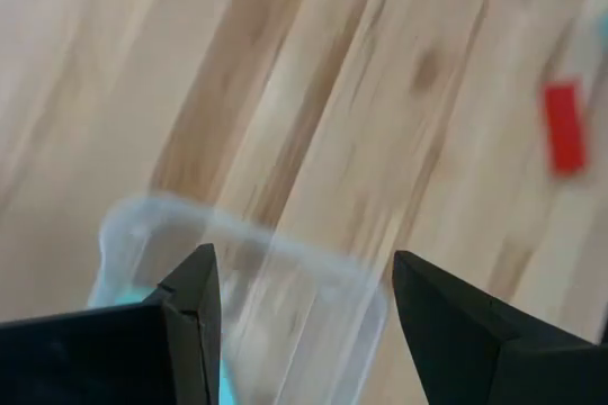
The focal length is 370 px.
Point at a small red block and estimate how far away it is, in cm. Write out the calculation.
Position in the image: (568, 151)
Edge pixels: (560, 82), (570, 174)
Span in pixels = √((570 − 560)² + (174 − 82)²) = 93 px
Real span ≈ 7.9 cm
Depth = focal length × real span ÷ span in pixels = 370 × 7.9 ÷ 93 = 31.4 cm
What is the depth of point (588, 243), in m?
0.321
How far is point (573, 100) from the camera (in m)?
0.311
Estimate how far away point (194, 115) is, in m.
0.235
